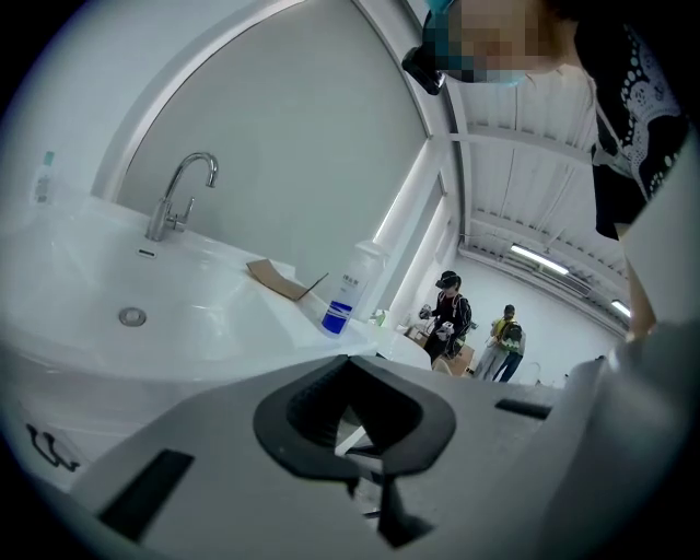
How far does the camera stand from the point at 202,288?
1.163 ft

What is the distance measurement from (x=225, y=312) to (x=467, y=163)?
273.1cm

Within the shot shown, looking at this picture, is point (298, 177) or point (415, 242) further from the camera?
point (415, 242)

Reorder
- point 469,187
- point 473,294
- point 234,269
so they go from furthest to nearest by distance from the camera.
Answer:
point 473,294 → point 469,187 → point 234,269

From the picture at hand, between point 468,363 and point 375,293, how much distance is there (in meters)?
2.164

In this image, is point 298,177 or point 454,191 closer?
point 298,177

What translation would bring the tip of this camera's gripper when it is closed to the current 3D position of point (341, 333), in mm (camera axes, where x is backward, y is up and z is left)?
(-282, -80, 23)

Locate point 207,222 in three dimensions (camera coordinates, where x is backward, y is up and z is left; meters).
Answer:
(-0.540, 0.231, 0.578)

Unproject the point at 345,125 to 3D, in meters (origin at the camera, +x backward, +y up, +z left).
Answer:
(-0.760, 0.898, 0.015)

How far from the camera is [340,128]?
0.754 m

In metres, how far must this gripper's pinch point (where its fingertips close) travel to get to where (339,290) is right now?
0.277

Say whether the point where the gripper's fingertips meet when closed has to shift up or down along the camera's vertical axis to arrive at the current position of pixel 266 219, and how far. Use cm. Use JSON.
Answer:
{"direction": "up", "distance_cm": 33.9}

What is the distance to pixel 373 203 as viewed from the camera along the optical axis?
4.053ft

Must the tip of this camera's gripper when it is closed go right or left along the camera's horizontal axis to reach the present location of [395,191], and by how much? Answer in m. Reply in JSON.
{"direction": "right", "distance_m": 0.426}

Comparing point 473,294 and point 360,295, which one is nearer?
point 360,295

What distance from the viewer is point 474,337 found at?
10.784 ft

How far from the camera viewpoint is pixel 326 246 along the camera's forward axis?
1083mm

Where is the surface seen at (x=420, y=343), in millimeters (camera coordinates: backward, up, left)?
(-2629, -1142, -1266)

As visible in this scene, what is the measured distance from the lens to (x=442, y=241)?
294.7 centimetres

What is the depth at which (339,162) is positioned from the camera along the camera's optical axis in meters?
0.861

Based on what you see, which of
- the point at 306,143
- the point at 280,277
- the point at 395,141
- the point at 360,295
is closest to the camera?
the point at 360,295

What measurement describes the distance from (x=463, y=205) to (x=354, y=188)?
107.44 inches

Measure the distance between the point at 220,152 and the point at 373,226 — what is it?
3.793 feet

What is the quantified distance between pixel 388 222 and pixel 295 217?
0.910 metres

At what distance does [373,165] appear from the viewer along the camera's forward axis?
3.467 ft

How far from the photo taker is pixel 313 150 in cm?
72.3

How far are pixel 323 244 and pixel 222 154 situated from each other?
72.9 cm
